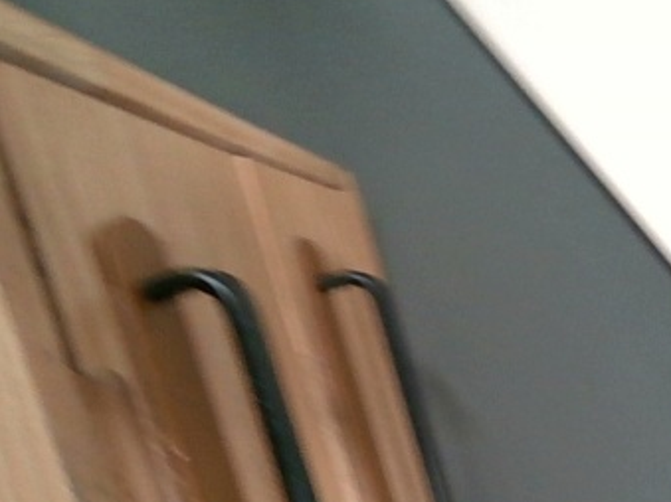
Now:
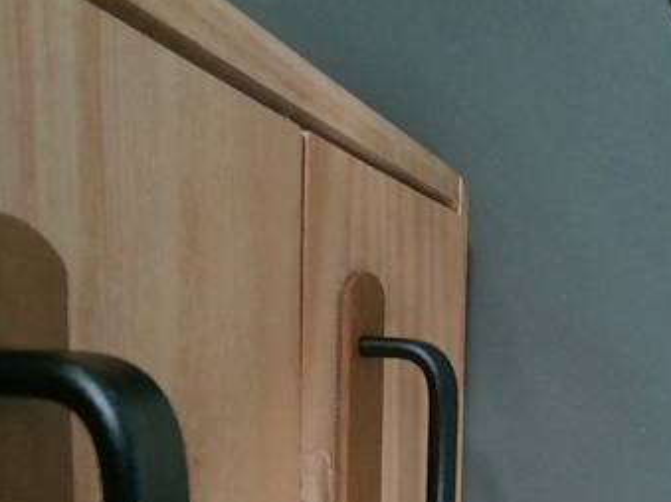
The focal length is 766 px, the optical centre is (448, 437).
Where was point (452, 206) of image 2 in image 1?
[344, 190]
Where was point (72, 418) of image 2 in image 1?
[188, 315]
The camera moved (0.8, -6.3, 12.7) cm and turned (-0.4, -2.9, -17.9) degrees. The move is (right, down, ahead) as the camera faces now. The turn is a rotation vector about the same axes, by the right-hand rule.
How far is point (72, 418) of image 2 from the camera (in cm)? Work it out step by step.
Same point in image 1: (188, 315)
Lens distortion: small
With the camera's turn undone = (188, 315) rotated by (0.4, 2.9, 17.9) degrees = (279, 244)
Disparity in x = 279 - 72 = 207 px
Pixels from centre = 279 - 448 = -169 px
Depth = (focal length * move right - pixels from centre * move ahead) / disparity = (766 * 0.8 - (-169) * 12.7) / 207 = (612.8 - (-2146.3)) / 207 = 2759.1 / 207 = 13.3 cm
